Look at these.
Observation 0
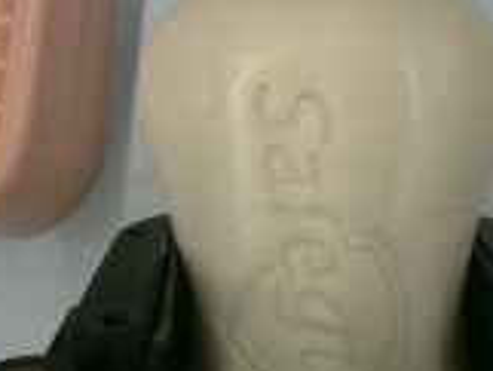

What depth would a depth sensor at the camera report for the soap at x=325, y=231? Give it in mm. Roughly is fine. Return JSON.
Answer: {"value_mm": 75}
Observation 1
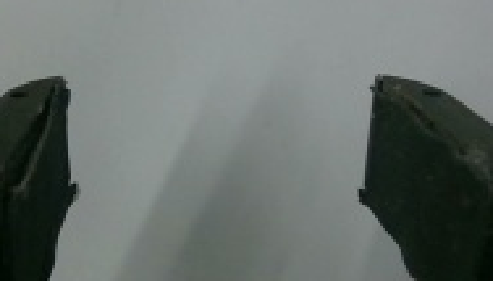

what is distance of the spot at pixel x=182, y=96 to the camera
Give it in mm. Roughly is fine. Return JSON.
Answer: {"value_mm": 148}
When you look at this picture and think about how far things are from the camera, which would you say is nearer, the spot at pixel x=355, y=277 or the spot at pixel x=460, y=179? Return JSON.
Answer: {"value": "spot at pixel x=460, y=179"}
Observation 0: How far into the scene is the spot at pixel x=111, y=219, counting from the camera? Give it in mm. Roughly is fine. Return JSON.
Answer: {"value_mm": 163}
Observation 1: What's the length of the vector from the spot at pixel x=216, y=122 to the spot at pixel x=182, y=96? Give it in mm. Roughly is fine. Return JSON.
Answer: {"value_mm": 11}
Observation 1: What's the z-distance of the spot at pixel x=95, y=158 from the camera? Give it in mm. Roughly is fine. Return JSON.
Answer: {"value_mm": 144}
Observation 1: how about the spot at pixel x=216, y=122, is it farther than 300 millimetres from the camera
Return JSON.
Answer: {"value": false}
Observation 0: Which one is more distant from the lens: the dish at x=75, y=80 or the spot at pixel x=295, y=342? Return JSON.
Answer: {"value": "dish at x=75, y=80"}
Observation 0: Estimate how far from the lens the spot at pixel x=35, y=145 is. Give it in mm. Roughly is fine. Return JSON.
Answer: {"value_mm": 134}
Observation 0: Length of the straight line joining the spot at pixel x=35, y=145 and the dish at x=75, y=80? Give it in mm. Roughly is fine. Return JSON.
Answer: {"value_mm": 20}
